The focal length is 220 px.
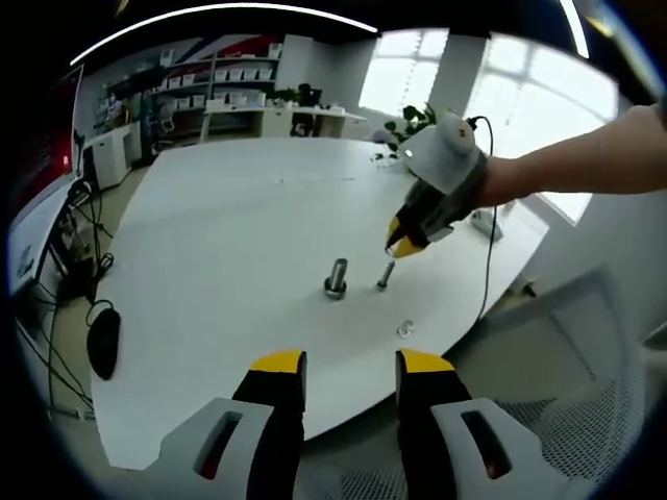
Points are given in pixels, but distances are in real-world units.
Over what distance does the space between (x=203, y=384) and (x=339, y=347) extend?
0.621 feet

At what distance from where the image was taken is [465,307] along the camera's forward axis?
38.4 centimetres

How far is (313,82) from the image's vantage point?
419.1cm

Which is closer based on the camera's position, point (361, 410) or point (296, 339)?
point (361, 410)

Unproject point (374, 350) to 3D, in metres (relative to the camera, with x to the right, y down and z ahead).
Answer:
(0.038, 0.135, 0.287)

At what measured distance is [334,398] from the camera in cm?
22.5

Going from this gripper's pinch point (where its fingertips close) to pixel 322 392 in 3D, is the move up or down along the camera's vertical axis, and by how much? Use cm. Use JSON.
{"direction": "down", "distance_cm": 11.6}

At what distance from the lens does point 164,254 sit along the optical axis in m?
0.314

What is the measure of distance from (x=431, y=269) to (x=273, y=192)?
44.2cm

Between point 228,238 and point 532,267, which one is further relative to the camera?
point 532,267

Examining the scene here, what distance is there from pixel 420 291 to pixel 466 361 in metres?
0.159

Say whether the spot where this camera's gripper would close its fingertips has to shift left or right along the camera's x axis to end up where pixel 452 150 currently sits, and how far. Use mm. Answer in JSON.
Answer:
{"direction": "right", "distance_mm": 96}

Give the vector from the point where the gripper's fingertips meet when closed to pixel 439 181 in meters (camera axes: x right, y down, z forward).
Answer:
(0.092, -0.121, 0.070)

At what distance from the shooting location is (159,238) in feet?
1.112

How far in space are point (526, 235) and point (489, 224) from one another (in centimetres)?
42.1

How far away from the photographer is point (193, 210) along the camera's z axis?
42.6 centimetres

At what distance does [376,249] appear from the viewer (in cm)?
46.0

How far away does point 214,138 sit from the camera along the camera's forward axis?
332.6cm

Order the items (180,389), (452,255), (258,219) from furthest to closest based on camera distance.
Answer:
1. (452,255)
2. (258,219)
3. (180,389)

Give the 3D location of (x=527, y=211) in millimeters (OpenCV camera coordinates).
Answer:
(1411, -329, 1277)

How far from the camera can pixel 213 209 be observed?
1.460 feet

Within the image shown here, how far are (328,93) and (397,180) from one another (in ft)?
16.899

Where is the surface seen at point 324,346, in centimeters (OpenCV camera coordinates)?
(-3.0, 12.4, 27.7)

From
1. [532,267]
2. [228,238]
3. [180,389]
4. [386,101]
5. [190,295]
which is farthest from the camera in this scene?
[386,101]

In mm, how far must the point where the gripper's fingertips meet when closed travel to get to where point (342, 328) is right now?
188

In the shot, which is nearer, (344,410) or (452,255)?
(344,410)

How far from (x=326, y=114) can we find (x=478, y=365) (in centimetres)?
340.4
